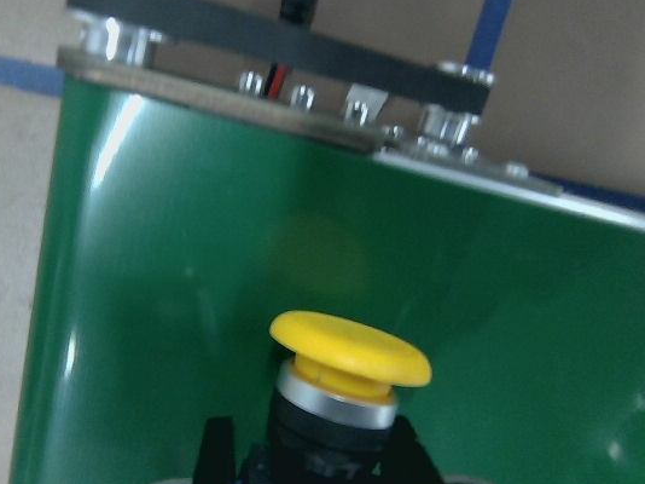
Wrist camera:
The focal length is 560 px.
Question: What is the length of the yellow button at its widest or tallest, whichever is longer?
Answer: 4 cm.

